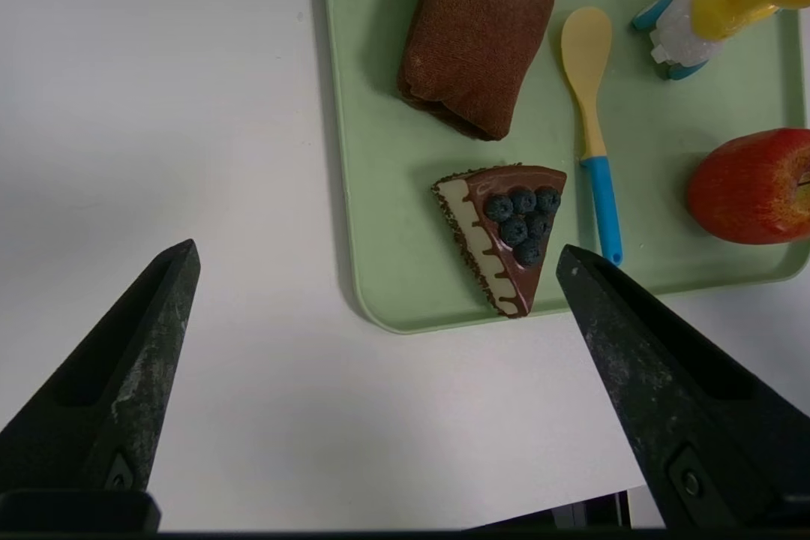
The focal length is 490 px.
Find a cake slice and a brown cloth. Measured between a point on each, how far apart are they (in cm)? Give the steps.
Cake slice: pixel (499, 201), depth ≈ 27.1 cm
Brown cloth: pixel (476, 38), depth ≈ 26.8 cm
Gap across the image ≈ 9.2 cm
Depth gap = 27.1 - 26.8 = 0.3 cm
Total distance = √(gap across the image² + depth gap²) = √(9.2² + 0.3²) = 9.2 cm
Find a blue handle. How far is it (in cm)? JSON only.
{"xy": [596, 163], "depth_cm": 33.2}
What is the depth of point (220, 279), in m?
0.289
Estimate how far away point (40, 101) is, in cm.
26.7
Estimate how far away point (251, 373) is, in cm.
29.3
